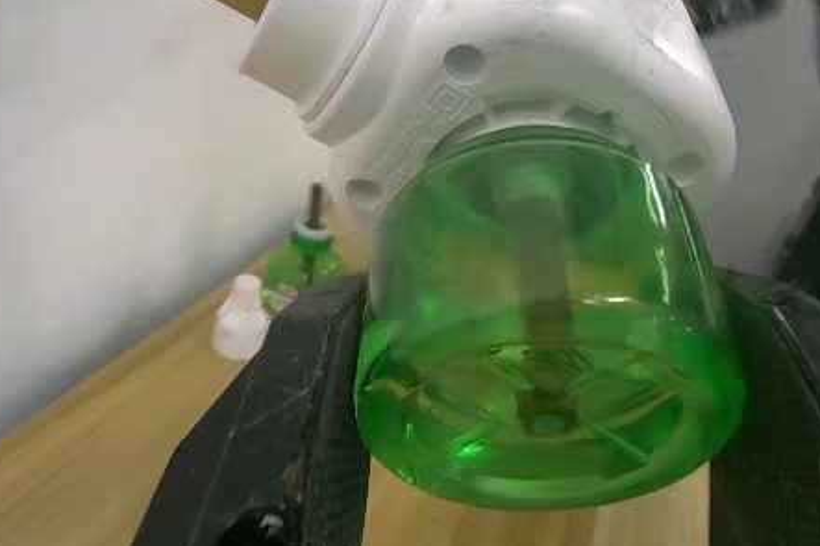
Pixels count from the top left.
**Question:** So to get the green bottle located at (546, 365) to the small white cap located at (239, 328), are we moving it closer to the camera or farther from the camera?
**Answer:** farther

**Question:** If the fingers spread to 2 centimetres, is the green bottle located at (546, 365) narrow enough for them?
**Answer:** no

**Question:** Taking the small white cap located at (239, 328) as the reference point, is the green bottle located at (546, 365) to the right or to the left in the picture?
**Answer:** right

